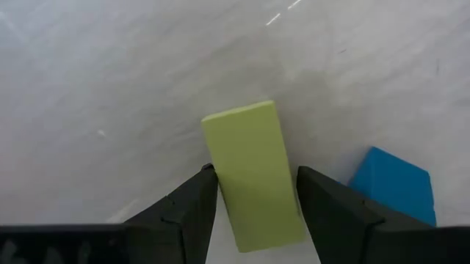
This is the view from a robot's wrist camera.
Operator: Which way to the blue block seen at column 389, row 180 from the tool tip, left or right? Answer in a sentence.
Robot: Aligning the TCP with the blue block seen at column 389, row 180 requires a shift to the right.
Operator: Quick one: gripper-relative move to the yellow-green block seen at column 242, row 129, all three components? Report lengths in m. Answer in a sentence.
Robot: From the current fingertip position, the yellow-green block seen at column 242, row 129 is reached by moving 0.008 m left, 0.025 m up and 0.009 m back.
